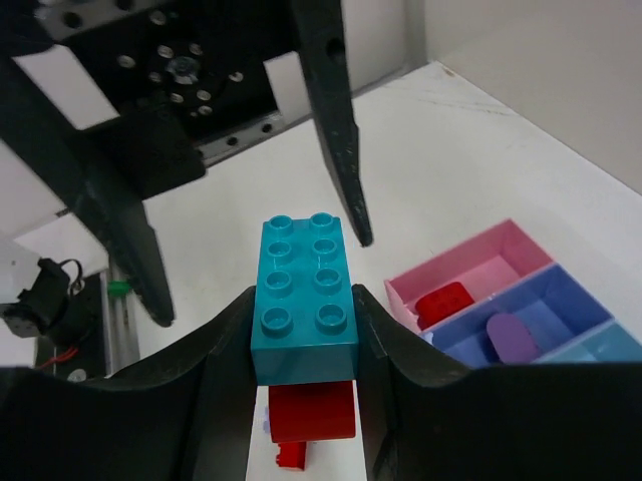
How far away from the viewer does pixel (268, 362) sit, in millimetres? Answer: Estimated at 117 millimetres.
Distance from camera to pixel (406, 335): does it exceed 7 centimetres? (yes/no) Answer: yes
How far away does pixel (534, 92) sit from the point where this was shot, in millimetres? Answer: It's about 606 millimetres away.
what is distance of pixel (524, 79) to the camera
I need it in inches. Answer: Estimated at 24.1 inches.
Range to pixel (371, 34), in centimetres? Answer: Depth: 82.6 centimetres.
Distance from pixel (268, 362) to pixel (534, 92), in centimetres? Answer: 65.4 centimetres
